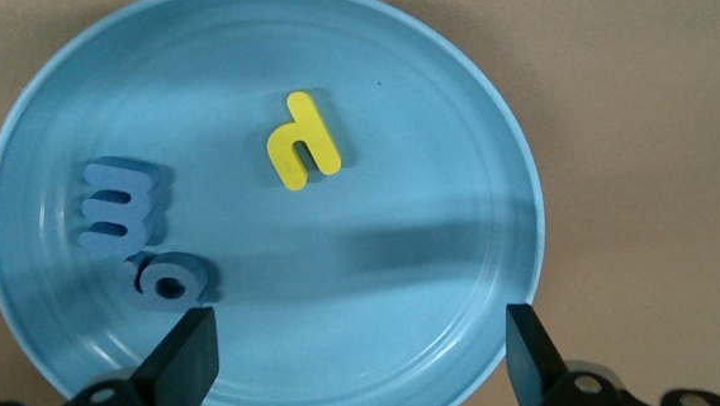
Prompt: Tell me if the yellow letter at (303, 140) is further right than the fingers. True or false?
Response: False.

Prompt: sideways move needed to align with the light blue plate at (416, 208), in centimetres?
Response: Probably 2.0 cm to the right.

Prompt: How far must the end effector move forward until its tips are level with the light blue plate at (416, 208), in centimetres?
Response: Roughly 3.8 cm.

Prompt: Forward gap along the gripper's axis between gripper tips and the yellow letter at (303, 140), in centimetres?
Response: 2.3 cm in the pointing direction.

